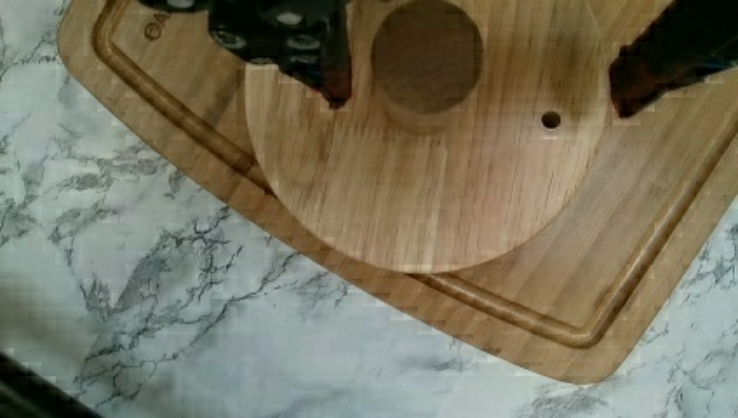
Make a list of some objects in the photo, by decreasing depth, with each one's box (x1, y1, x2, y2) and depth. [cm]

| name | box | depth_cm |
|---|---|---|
| wooden cutting board | [59, 0, 738, 383] | 23.8 |
| round wooden lid | [245, 0, 609, 272] | 19.2 |

